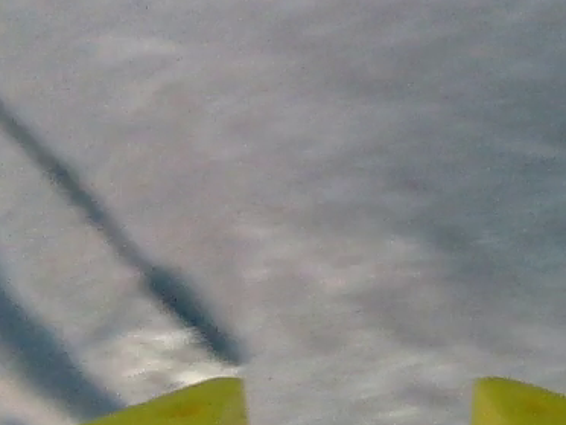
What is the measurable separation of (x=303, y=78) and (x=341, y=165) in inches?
1.02

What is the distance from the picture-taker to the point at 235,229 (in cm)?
16.4

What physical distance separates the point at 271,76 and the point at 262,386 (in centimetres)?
8.3

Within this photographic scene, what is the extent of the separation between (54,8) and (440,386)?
5.98 inches

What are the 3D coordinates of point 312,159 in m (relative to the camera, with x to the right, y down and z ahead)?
(0.008, -0.014, 0.159)

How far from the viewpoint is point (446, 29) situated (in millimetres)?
151

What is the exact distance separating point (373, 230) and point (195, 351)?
5.8 centimetres

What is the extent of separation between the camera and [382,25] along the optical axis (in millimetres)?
155

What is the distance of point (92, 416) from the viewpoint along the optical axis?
0.564ft

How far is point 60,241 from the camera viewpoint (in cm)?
17.6

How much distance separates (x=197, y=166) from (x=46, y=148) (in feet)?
0.15

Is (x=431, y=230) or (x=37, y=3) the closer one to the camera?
(x=431, y=230)

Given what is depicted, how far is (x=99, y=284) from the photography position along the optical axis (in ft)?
0.57

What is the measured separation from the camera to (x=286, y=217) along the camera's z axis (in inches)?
6.31

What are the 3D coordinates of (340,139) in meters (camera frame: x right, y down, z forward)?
(0.015, -0.019, 0.157)

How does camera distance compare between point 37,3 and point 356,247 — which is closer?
point 356,247

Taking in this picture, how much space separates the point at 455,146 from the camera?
15.0 centimetres

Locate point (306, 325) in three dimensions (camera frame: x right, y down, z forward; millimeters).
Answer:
(6, 29, 158)

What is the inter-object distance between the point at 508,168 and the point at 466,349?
47 millimetres

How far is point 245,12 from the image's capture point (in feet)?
0.54

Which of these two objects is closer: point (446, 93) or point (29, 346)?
point (446, 93)
